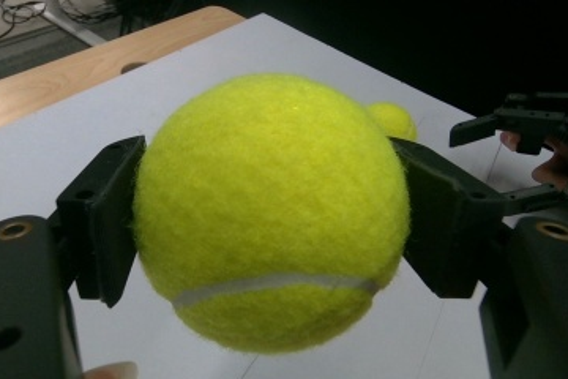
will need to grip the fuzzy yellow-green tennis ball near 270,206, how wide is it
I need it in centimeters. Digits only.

5.3

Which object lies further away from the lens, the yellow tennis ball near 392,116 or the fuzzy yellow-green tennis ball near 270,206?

yellow tennis ball

